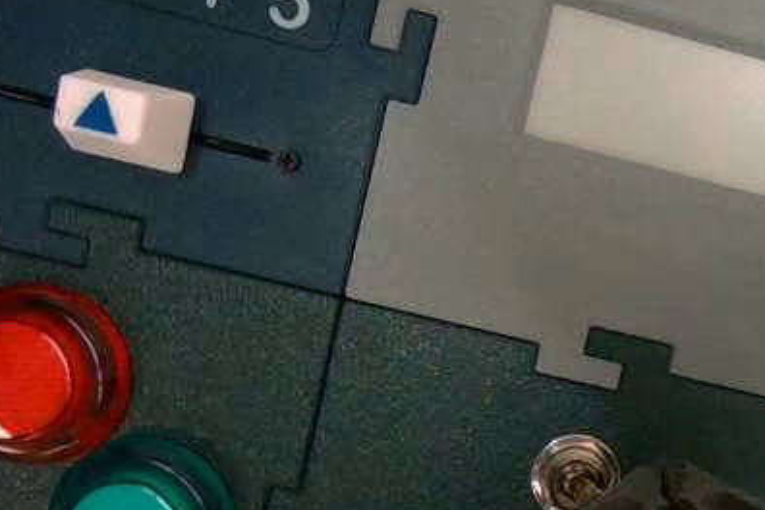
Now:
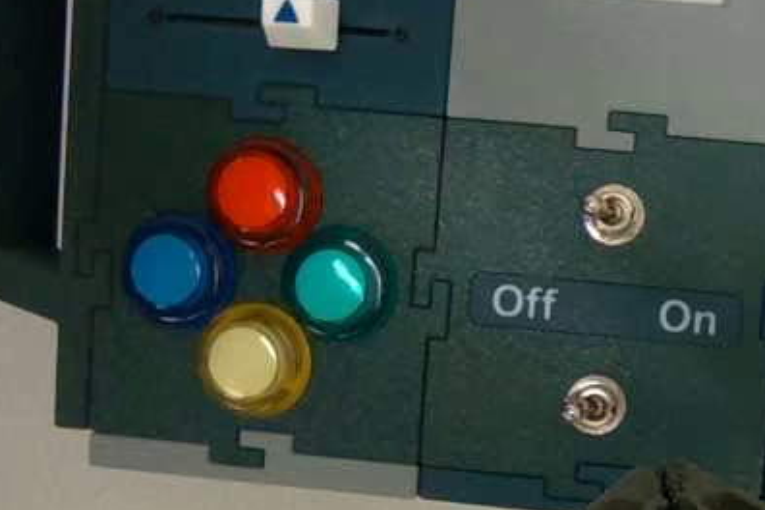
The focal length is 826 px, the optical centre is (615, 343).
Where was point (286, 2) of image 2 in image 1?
[100, 98]
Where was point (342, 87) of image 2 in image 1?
[186, 228]
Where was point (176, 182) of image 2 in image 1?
out of view
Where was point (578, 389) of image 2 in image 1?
out of view
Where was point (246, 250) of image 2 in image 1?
out of view
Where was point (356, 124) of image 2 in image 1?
[200, 286]
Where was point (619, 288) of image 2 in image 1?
out of view
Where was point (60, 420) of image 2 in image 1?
out of view
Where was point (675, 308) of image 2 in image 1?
out of view
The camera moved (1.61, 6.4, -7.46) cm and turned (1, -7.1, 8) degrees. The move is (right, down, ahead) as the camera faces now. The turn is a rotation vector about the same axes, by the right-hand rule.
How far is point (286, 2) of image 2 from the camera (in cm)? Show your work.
Match in image 1: (100, 98)
Lens distortion: small
Corrected for the turn = (100, 98) rotated by (-1, 7.1, -8) degrees = (209, 191)
Disparity in y = 191 − 2 = 189 px
Pixels from centre = 191 − 343 = -152 px
Depth = (focal length × move down − pixels from centre × move ahead) / disparity = (826 × 6.4 − (-152) × (-7.46)) / 189 = (5286.4 − 1133.92) / 189 = 4152.48 / 189 = 22.0 cm
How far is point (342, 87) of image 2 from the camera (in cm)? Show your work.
Match in image 1: (186, 228)
Lens distortion: small
Corrected for the turn = (186, 228) rotated by (-1, 7.1, -8) degrees = (299, 299)
Disparity in y = 299 − 87 = 212 px
Pixels from centre = 299 − 343 = -44 px
Depth = (focal length × move down − pixels from centre × move ahead) / disparity = (826 × 6.4 − (-44) × (-7.46)) / 212 = (5286.4 − 328.24) / 212 = 4958.16 / 212 = 23.4 cm
